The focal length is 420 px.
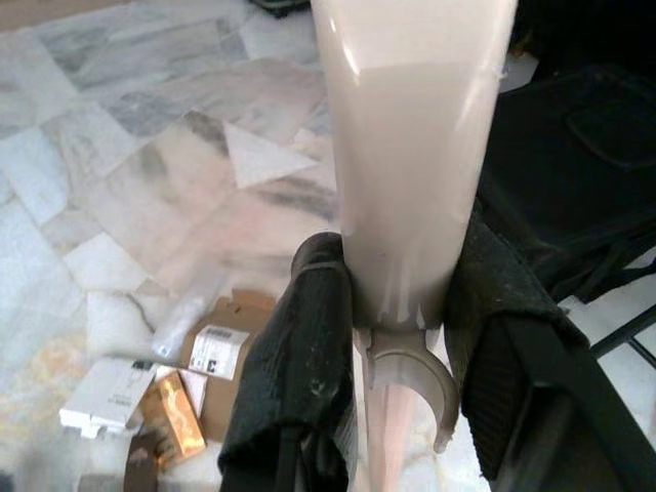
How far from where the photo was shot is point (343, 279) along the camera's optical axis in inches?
2.68

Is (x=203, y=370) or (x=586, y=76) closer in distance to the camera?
(x=203, y=370)

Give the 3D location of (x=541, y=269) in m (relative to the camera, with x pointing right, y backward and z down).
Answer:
(0.348, -0.678, 0.047)

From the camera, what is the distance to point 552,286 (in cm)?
74.4

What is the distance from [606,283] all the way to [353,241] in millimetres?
999

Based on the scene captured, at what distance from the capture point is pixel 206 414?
0.69 meters

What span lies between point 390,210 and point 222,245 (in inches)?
34.95

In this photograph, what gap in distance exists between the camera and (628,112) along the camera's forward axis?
2.710 ft

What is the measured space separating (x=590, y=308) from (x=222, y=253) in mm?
783

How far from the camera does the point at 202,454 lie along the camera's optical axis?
0.68 m

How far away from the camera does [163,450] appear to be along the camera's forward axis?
0.67 metres

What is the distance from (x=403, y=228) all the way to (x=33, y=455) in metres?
0.88

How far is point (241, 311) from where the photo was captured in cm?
80.3

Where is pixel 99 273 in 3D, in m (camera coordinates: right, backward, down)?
(-0.489, -0.885, 0.070)

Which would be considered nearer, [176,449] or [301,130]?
[176,449]

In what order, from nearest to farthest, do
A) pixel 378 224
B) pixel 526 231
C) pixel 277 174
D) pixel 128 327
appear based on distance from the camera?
pixel 378 224, pixel 526 231, pixel 128 327, pixel 277 174

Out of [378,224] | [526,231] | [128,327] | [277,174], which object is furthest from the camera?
[277,174]

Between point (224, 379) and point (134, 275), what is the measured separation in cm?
33.5

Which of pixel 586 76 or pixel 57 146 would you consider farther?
pixel 57 146

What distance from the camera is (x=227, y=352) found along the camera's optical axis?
725 millimetres

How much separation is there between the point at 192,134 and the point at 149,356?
1.966 ft

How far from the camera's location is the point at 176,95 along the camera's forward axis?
1.20 m

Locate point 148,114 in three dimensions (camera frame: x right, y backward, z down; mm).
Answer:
(-504, -1158, -352)
